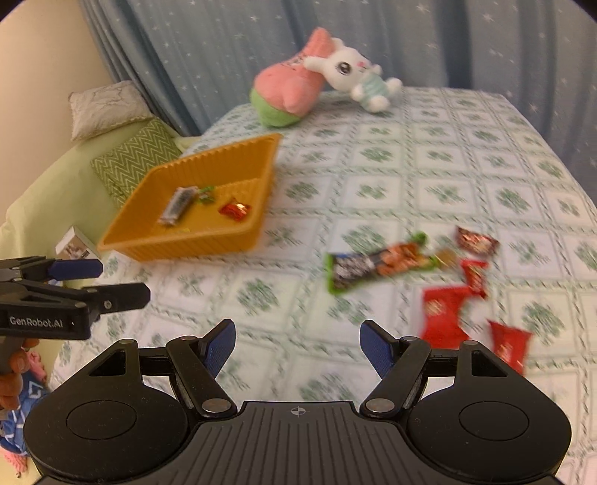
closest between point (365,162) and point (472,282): point (472,282)
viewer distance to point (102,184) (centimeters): 107
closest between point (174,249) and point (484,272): point (484,272)
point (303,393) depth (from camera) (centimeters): 22
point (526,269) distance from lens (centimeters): 22
